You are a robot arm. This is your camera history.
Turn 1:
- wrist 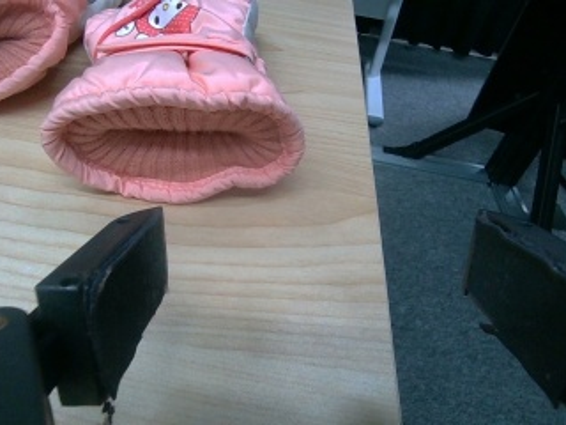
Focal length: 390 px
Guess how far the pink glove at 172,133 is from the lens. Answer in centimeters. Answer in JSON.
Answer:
{"result_cm": 15.8}
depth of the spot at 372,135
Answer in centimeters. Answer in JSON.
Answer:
{"result_cm": 133.9}
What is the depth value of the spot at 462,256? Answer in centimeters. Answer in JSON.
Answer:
{"result_cm": 100.6}
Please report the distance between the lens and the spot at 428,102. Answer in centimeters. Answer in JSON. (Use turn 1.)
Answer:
{"result_cm": 158.7}
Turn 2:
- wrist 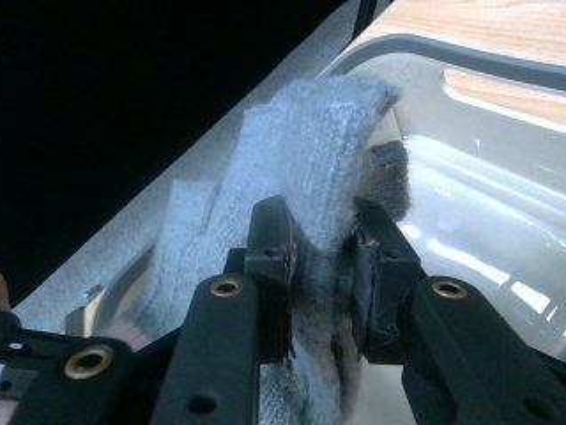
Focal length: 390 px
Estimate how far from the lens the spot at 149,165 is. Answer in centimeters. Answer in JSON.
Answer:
{"result_cm": 121.6}
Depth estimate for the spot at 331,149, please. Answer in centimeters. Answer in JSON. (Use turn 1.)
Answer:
{"result_cm": 21.1}
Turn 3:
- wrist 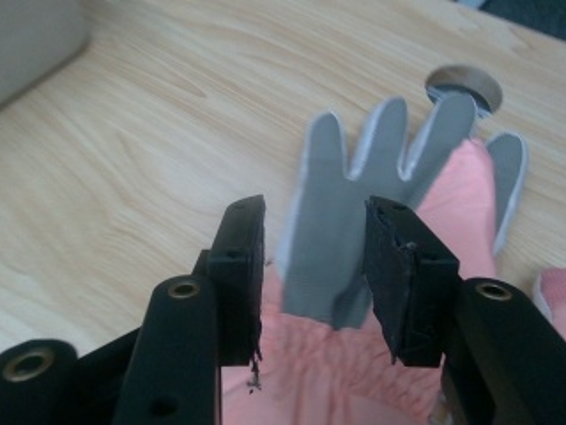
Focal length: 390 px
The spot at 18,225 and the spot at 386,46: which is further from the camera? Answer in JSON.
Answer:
{"result": "spot at 386,46"}
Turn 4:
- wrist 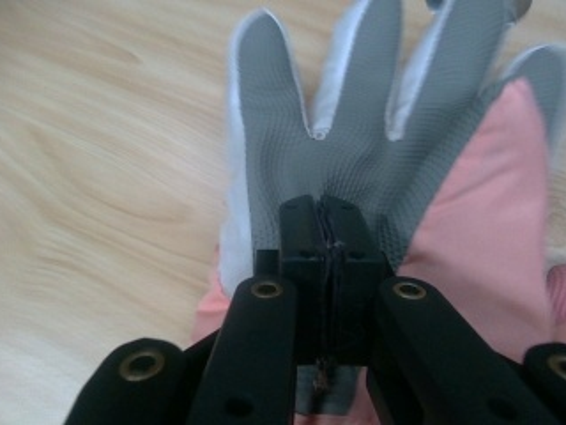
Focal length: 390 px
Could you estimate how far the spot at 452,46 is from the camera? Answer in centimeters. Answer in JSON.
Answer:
{"result_cm": 16.9}
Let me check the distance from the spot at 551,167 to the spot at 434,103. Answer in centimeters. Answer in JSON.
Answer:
{"result_cm": 5.2}
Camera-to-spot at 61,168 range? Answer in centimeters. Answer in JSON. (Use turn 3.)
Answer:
{"result_cm": 23.5}
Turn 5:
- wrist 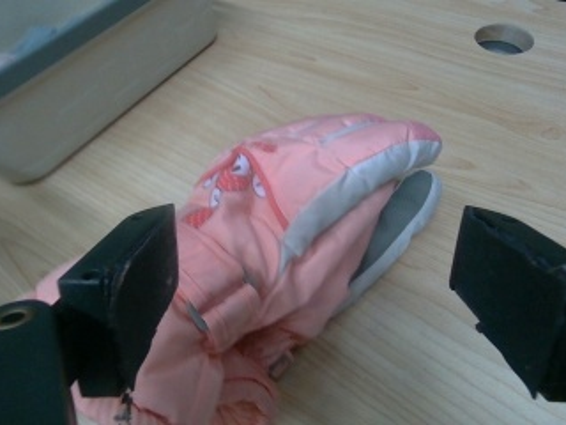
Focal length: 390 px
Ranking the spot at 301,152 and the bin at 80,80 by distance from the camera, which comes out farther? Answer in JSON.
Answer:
{"result": "bin at 80,80"}
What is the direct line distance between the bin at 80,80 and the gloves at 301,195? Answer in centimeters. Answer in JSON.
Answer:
{"result_cm": 21.8}
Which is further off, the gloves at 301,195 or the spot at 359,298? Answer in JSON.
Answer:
{"result": "spot at 359,298"}
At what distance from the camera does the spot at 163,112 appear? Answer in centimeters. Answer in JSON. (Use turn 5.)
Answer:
{"result_cm": 33.2}
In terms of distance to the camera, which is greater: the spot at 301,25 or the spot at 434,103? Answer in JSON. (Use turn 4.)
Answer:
{"result": "spot at 301,25"}
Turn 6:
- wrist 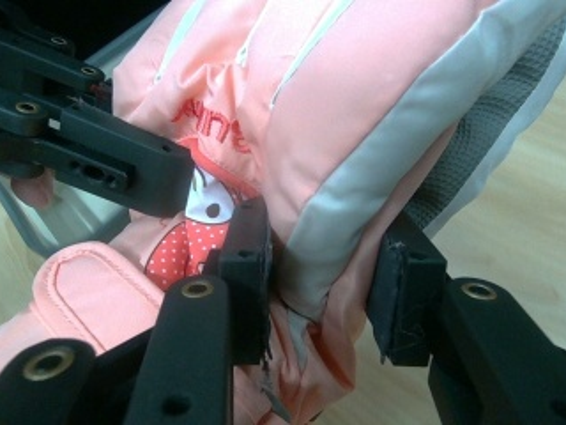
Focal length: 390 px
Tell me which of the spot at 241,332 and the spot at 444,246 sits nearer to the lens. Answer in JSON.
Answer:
{"result": "spot at 241,332"}
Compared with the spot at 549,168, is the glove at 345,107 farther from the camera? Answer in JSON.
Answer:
{"result": false}
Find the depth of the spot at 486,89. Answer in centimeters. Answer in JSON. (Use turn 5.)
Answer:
{"result_cm": 31.8}
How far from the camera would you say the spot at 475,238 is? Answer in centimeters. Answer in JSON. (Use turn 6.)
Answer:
{"result_cm": 27.1}
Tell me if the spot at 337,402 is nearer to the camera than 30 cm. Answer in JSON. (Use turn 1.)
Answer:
{"result": true}
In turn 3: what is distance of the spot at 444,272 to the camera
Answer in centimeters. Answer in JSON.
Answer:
{"result_cm": 7.4}
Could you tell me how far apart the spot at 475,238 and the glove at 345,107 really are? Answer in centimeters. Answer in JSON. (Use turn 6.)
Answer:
{"result_cm": 23.8}
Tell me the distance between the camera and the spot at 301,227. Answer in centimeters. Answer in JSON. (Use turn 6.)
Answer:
{"result_cm": 8.3}
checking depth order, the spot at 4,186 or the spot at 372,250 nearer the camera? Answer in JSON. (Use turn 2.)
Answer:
{"result": "spot at 372,250"}
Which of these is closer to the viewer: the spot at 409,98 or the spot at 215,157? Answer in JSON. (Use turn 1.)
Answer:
{"result": "spot at 215,157"}
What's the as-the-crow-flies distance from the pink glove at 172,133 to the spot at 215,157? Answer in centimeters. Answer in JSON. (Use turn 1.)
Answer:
{"result_cm": 2.0}
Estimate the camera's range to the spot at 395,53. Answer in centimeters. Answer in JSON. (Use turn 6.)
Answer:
{"result_cm": 6.5}
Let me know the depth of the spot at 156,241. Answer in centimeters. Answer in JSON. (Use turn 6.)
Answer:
{"result_cm": 9.9}
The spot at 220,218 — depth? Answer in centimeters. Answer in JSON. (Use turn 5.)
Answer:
{"result_cm": 16.3}
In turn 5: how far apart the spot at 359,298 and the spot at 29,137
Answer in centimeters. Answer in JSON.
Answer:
{"result_cm": 25.5}
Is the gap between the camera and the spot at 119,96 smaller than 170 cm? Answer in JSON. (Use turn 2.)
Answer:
{"result": true}
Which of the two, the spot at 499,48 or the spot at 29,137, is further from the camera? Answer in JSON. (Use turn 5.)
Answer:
{"result": "spot at 499,48"}
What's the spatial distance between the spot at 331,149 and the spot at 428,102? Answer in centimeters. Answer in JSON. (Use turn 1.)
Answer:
{"result_cm": 154.9}
